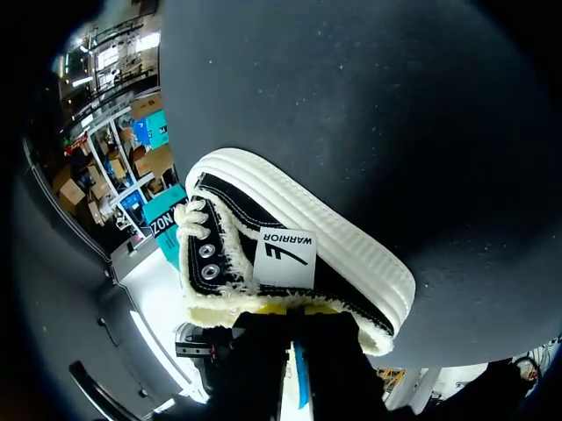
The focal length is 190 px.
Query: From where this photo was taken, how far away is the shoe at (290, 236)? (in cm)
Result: about 11.0 cm
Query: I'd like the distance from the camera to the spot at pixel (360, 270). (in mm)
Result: about 98 mm
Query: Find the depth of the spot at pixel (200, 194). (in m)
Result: about 0.148 m
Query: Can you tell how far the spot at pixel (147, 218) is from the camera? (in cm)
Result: about 39.6 cm
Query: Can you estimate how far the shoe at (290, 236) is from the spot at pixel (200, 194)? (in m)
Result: about 0.095 m
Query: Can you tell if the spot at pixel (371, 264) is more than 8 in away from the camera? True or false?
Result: false
